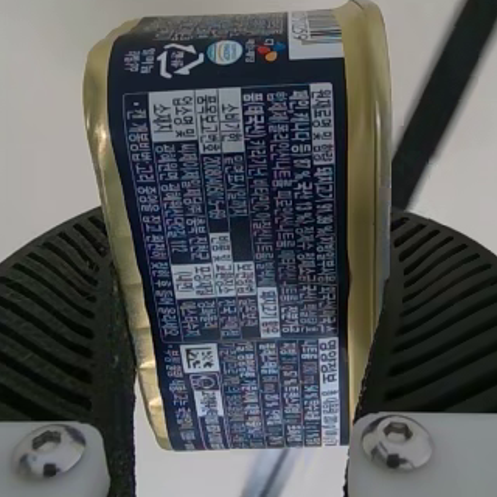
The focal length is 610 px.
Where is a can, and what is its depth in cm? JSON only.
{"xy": [239, 128], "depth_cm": 9.1}
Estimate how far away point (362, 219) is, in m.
0.097
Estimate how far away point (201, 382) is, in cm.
11.1
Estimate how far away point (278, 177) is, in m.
0.095
